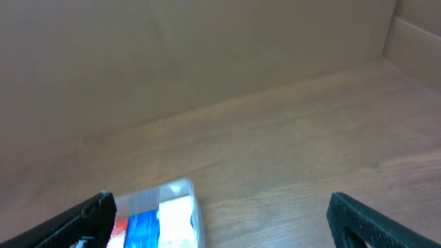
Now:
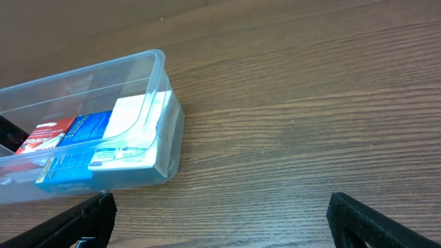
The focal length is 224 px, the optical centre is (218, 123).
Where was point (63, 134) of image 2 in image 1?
[126, 234]
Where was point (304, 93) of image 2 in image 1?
[267, 186]
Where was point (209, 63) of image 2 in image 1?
[206, 164]
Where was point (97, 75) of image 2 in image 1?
[148, 195]
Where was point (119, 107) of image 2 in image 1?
[163, 211]
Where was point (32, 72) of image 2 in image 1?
[61, 175]
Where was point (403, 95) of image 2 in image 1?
[315, 184]
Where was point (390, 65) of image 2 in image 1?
[308, 164]
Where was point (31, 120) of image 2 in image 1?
hidden
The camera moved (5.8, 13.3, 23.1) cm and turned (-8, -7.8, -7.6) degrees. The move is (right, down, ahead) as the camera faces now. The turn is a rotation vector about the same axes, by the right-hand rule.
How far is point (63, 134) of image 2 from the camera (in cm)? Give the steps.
In image 1: (126, 234)
Lens distortion: small
With the camera's turn undone = (126, 234) rotated by (8, 7.8, 7.6) degrees = (153, 184)
Shift in x = 153 − 63 = 90 px
Pixels from centre = 153 − 218 = -65 px
Depth = (focal length × move right − pixels from centre × move ahead) / shift = (224 × 5.8 − (-65) × 23.1) / 90 = (1299.2 − (-1501.5)) / 90 = 2800.7 / 90 = 31.1 cm
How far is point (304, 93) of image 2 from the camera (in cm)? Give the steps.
In image 1: (267, 186)
Lens distortion: small
With the camera's turn undone = (267, 186) rotated by (8, 7.8, 7.6) degrees = (291, 163)
Shift in y = 163 − 93 = 70 px
Pixels from centre = 163 − 123 = 40 px
Depth = (focal length × move down − pixels from centre × move ahead) / shift = (224 × 13.3 − 40 × 23.1) / 70 = (2979.2 − 924) / 70 = 2055.2 / 70 = 29.4 cm
